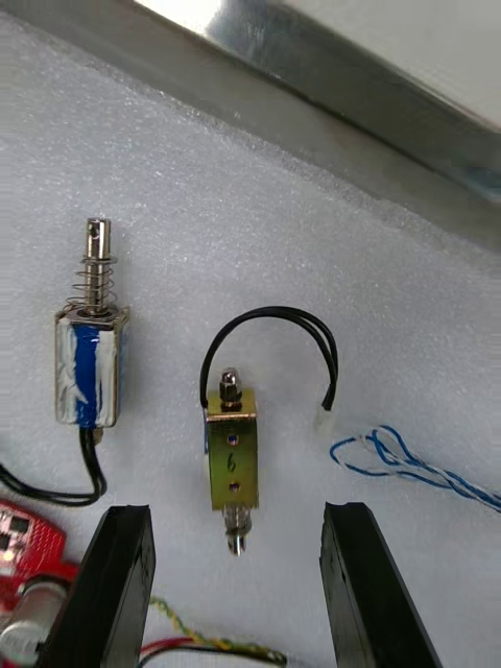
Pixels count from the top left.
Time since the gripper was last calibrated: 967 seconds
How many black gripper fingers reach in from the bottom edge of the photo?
Two black gripper fingers reach in from the bottom edge.

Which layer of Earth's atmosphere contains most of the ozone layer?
The stratosphere contains most of the ozone layer.

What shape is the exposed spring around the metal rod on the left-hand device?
The spring is a coil, or helix, winding around the rod.

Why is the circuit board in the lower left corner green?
The circuit board in the lower left corner is actually red, not green.

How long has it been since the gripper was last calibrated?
967 seconds

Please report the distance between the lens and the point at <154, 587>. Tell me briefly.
The camera is 145 millimetres from the point at <154, 587>.

